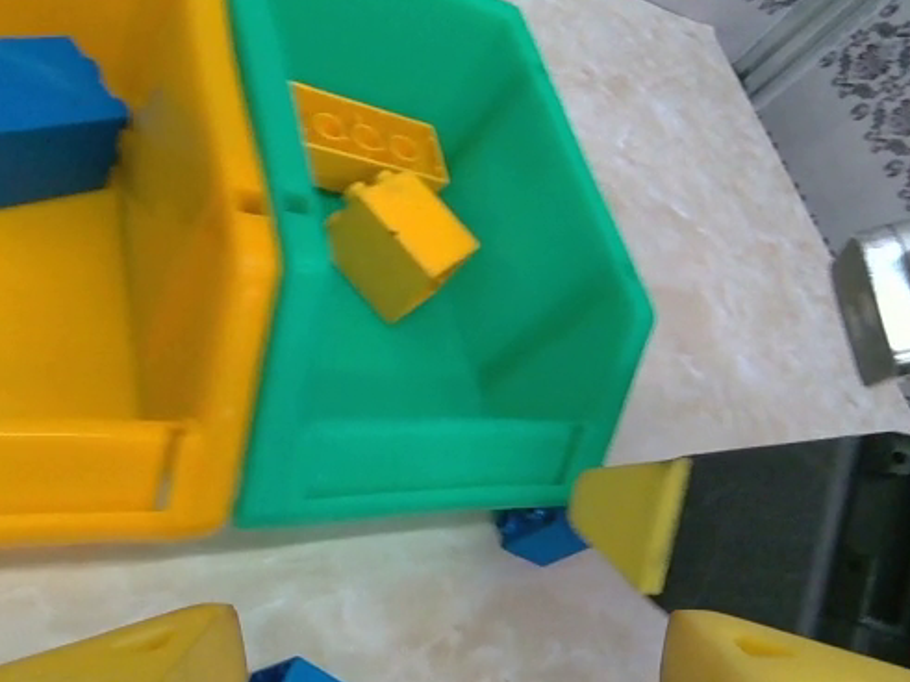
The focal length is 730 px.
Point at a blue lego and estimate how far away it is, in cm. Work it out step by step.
Position in the image: (25, 121)
Endpoints: (24, 37), (31, 200)
Apparent size = √((31 − 24)² + (200 − 37)²) = 163 px
Real size ≈ 4.5 cm
Depth = focal length × real size / apparent size = 730 × 4.5 / 163 = 20.2 cm
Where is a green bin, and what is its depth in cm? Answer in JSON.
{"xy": [479, 401], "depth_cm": 27.8}
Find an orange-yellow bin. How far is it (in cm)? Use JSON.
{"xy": [65, 345], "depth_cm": 20.3}
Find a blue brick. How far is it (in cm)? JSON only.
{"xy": [540, 534], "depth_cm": 24.9}
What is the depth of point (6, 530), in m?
0.15
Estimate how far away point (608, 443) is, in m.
0.24
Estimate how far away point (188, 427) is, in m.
0.17
